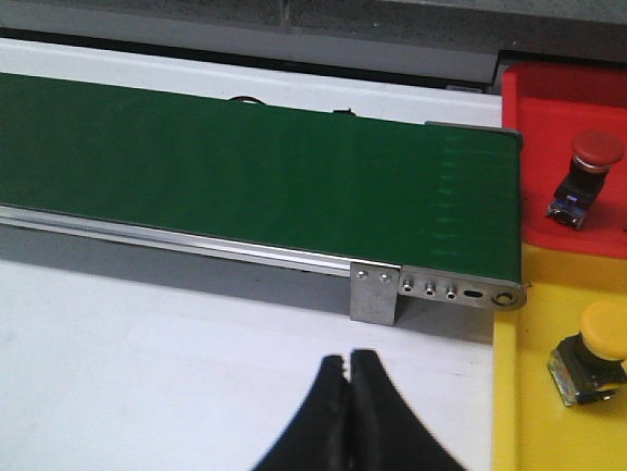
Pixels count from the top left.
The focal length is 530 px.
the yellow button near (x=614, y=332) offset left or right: 5.8 inches right
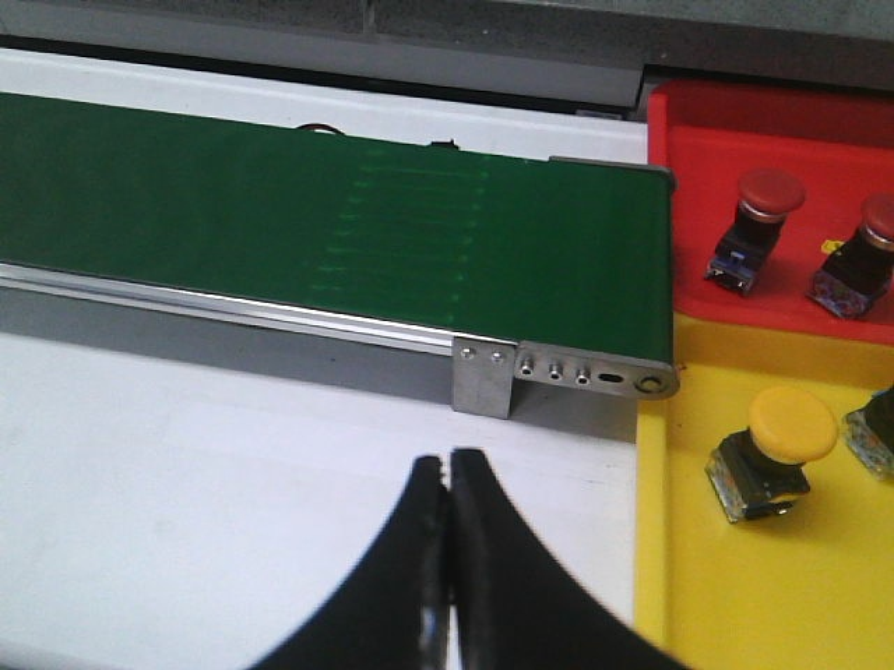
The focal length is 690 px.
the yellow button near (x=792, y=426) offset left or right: 5.9 inches right
